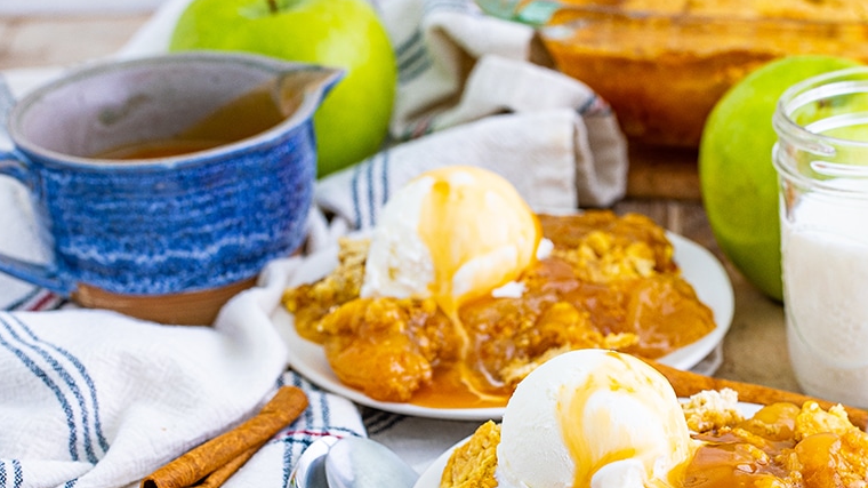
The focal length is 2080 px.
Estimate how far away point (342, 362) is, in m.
0.683
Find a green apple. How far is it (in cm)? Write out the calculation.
Position in the image: (752, 166)
Opposite edges: (738, 268), (765, 65)
Size in the image = sqrt((765 - 738)**2 + (268 - 65)**2) = 205 px
Actual size ~ 7.2 cm
Depth = focal length * actual size / size in the image = 2080 * 7.2 / 205 = 73.1 cm
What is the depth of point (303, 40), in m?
0.801
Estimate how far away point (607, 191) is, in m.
0.831
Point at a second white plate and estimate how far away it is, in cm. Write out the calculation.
Position in the image: (681, 358)
Opposite edges: (294, 367), (733, 301)
Size in the image = sqrt((733 - 294)**2 + (367 - 301)**2) = 444 px
Actual size ~ 15.4 cm
Depth = focal length * actual size / size in the image = 2080 * 15.4 / 444 = 72.1 cm
